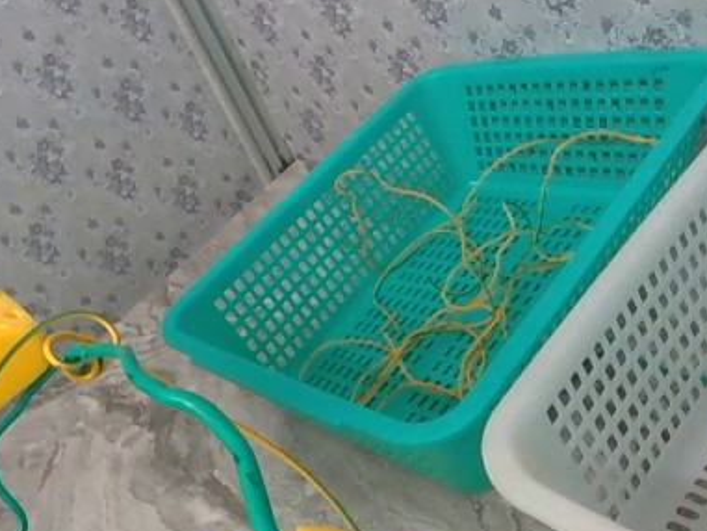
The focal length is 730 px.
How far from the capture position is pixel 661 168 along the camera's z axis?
423mm

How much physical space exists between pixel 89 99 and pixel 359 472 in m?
0.512

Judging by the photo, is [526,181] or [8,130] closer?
[526,181]

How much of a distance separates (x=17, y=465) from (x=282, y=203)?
0.337m

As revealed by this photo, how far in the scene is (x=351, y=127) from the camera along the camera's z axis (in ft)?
2.647

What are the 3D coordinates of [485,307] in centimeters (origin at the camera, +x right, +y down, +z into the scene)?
(8.6, 2.8, 49.2)

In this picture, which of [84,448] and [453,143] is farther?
[453,143]

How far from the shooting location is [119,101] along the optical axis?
2.562 feet

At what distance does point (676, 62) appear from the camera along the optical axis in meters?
0.505

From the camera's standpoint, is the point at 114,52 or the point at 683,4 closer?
the point at 683,4

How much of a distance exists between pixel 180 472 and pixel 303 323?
0.147 m

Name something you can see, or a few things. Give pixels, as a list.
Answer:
- green cable [219,437]
- knot [71,351]

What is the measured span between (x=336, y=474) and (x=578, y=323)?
20.2 centimetres

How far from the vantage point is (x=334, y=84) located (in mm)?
776

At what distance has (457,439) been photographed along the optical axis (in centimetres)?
33.5

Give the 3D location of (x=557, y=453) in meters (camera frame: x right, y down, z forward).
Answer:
(0.092, 0.086, 0.336)

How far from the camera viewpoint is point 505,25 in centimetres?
59.4

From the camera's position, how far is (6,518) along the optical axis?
564 mm
